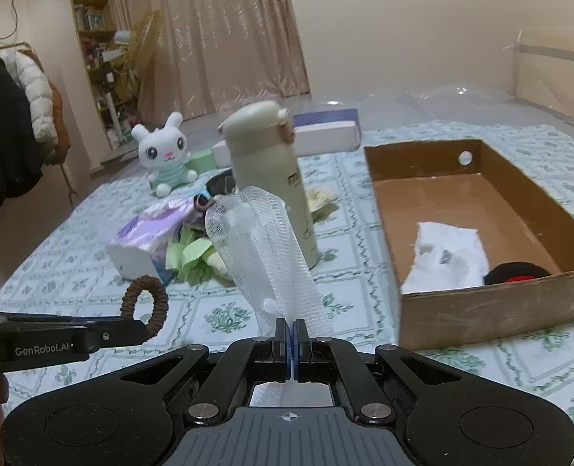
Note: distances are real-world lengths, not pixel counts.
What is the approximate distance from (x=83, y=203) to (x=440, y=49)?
1.737 m

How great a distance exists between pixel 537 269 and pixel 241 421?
1.017ft

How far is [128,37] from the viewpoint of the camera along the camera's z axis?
4.532ft

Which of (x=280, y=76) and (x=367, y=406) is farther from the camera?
(x=280, y=76)

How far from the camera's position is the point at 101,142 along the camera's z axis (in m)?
1.705

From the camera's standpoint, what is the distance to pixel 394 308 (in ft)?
0.746

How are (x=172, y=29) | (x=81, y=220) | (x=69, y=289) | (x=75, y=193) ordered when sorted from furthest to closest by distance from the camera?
(x=172, y=29) > (x=75, y=193) > (x=81, y=220) > (x=69, y=289)

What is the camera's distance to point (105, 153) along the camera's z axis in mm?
1751

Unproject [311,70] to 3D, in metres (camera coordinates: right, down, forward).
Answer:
(0.119, -0.820, 1.314)

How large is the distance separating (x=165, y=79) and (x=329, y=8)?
146.4 centimetres

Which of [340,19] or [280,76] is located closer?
[340,19]

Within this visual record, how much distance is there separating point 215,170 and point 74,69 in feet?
5.549

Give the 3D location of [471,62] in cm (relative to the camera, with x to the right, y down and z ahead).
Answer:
(99.3, -95.5, 117.0)

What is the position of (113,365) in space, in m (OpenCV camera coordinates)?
(-0.188, 0.139, 0.253)

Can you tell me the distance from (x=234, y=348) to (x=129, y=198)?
0.750 metres

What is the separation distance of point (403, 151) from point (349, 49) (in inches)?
44.10

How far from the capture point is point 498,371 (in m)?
0.166

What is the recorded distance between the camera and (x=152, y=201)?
65.2 centimetres

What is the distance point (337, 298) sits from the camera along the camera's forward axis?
27.9 centimetres

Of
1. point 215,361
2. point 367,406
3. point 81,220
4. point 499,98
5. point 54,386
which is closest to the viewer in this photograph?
point 367,406

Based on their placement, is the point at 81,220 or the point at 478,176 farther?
the point at 81,220

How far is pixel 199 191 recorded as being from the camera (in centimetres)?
63.0

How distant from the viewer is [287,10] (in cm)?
163.5
